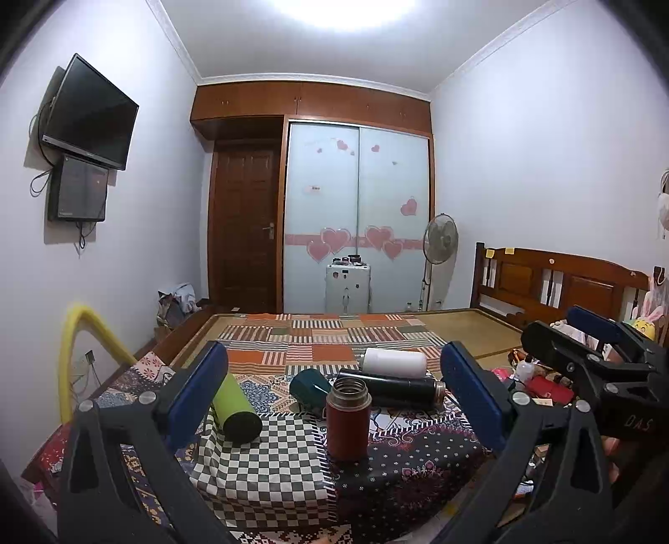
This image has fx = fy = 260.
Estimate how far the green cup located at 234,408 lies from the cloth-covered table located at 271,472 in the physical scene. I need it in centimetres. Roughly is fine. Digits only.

11

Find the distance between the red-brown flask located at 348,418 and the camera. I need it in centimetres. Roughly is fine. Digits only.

28

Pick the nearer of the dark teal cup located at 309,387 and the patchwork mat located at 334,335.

dark teal cup

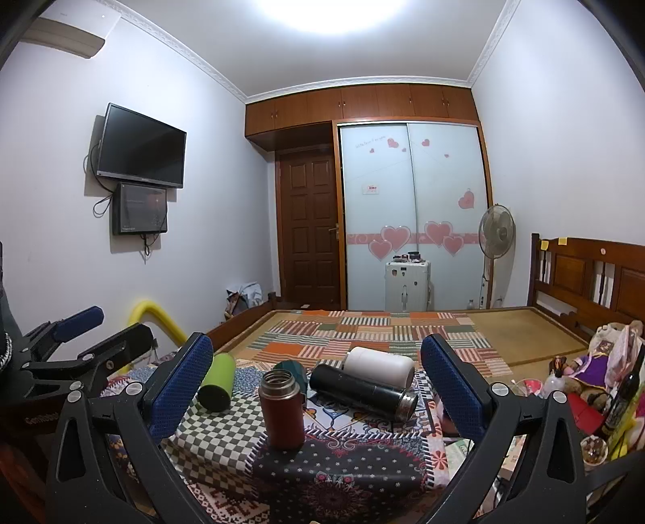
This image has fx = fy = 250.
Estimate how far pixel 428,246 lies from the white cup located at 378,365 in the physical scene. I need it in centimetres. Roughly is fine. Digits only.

203

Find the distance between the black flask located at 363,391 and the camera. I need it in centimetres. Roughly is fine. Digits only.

39

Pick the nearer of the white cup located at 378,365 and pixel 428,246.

white cup located at 378,365

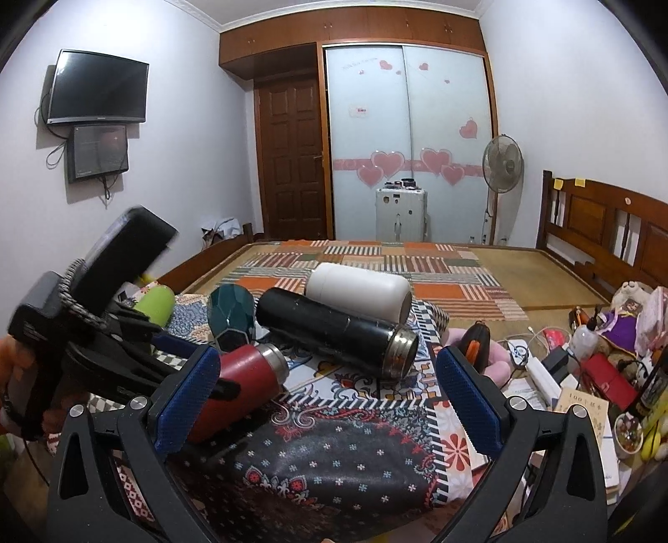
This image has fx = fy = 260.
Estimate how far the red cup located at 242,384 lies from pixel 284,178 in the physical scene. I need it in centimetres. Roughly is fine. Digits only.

287

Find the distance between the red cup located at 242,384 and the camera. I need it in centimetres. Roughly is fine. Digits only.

20

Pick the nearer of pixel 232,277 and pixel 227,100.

pixel 232,277

